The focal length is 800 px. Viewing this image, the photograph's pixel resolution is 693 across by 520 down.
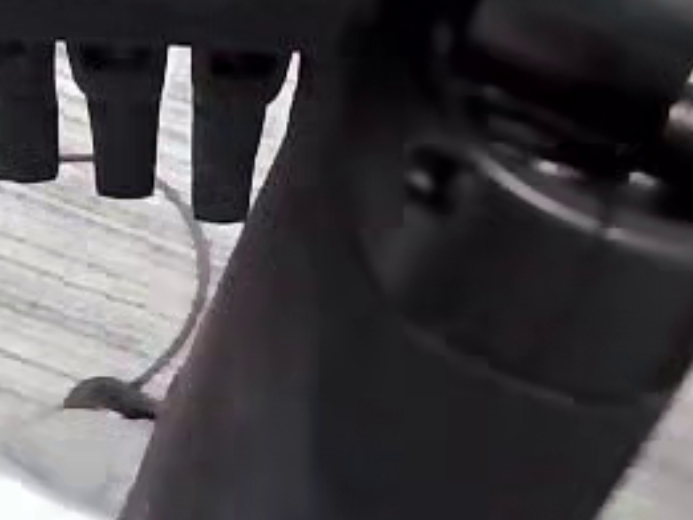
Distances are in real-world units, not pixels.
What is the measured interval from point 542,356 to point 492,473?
1.9 cm

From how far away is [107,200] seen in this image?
627 millimetres

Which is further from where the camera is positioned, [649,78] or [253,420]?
[253,420]

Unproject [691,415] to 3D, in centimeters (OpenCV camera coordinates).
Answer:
(28.0, 12.6, 71.7)

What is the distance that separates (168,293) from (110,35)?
0.576 meters

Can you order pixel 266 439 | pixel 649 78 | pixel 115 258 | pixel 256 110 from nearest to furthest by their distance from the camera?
pixel 649 78
pixel 266 439
pixel 256 110
pixel 115 258

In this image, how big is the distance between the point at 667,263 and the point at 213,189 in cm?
9.7

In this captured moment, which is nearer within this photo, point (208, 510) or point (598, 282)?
point (598, 282)

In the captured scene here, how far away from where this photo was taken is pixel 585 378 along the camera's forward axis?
3.12 inches

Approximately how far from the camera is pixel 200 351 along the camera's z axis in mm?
111

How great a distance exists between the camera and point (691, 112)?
0.072m

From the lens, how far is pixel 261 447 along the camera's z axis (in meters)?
0.100

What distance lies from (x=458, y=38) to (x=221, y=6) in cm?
2.0

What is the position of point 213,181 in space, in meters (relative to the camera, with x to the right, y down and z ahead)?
(-0.025, -0.015, 0.149)

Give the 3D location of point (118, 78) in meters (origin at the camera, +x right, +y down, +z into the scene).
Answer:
(-0.036, -0.029, 0.122)

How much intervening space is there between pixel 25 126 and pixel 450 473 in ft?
0.306

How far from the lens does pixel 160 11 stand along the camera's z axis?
2.71 inches

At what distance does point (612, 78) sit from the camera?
6.7cm

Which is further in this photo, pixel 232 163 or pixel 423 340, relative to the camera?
pixel 232 163

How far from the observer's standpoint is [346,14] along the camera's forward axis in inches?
2.82

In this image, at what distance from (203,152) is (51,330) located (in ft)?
1.692

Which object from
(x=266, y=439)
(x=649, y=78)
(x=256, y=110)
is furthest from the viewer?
(x=256, y=110)

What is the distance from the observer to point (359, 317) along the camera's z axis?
83 millimetres
